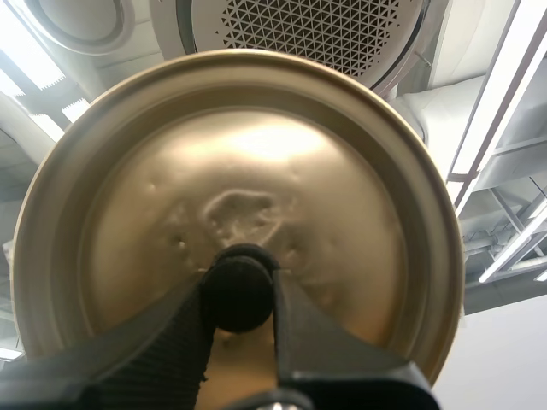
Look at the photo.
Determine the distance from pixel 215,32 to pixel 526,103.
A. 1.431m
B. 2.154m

B

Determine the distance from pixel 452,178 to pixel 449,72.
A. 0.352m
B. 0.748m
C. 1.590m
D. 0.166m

B

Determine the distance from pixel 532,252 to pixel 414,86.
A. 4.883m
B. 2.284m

A

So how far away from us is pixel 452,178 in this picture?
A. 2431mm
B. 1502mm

A

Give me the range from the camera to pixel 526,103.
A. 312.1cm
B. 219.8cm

B

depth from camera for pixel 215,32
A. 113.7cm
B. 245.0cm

A

